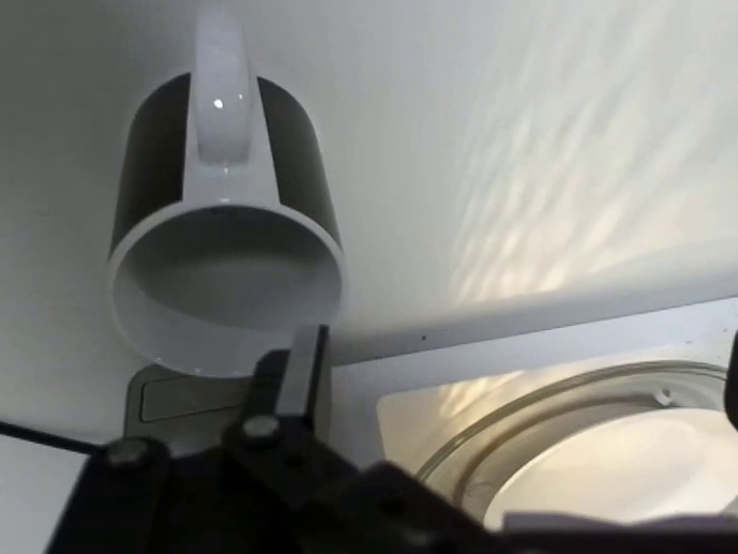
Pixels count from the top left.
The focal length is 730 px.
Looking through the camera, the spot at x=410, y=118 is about 35 cm away.
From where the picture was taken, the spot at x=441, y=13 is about 31 cm away.
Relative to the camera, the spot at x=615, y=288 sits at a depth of 45 cm.
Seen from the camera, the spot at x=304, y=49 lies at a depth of 32 cm.
